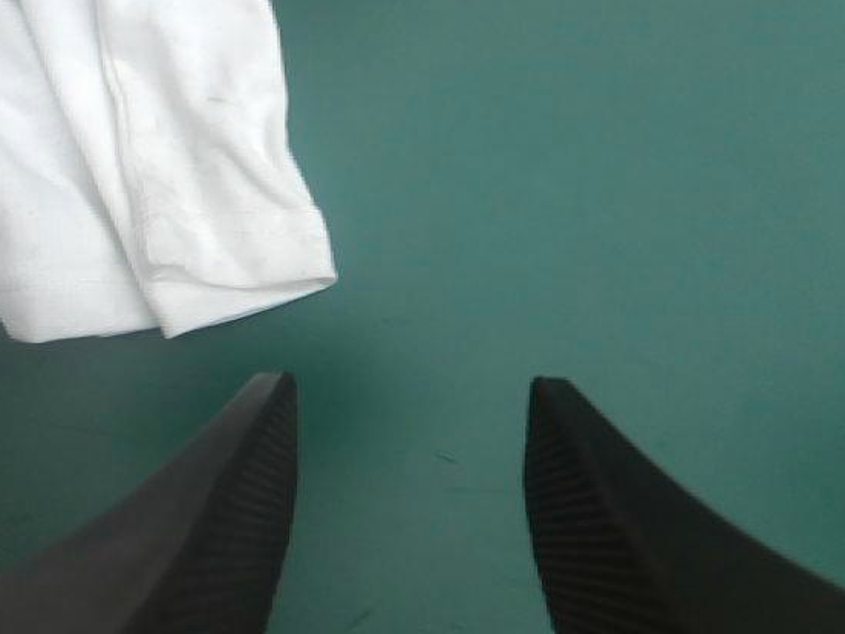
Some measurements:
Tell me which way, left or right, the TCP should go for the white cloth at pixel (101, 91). left
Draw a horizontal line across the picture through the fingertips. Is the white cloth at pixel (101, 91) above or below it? above
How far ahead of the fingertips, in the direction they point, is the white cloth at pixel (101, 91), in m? 0.134
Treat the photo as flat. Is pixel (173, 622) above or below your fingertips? below
